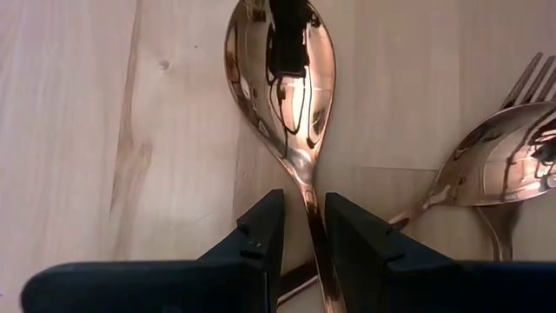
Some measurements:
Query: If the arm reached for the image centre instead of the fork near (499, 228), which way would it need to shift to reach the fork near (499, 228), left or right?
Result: right
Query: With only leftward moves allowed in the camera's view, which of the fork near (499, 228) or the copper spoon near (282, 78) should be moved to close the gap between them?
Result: the fork
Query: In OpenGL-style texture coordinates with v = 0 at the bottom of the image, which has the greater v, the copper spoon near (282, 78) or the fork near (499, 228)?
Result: the copper spoon
